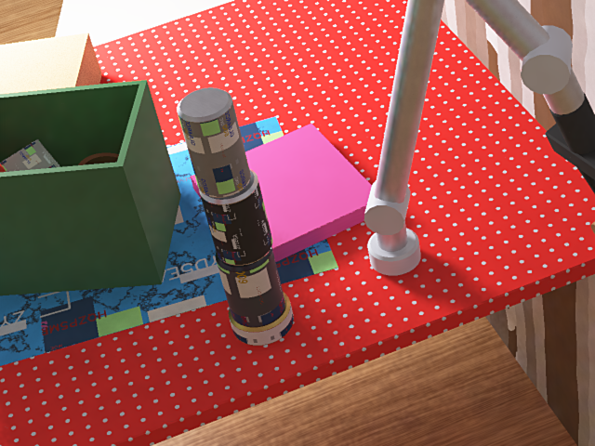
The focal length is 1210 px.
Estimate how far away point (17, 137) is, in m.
1.822
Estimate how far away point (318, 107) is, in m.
2.008
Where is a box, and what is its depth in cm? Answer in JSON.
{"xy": [306, 190], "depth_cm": 180.5}
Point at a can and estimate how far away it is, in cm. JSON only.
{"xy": [239, 225], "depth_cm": 147.8}
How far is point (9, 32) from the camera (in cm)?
376.3
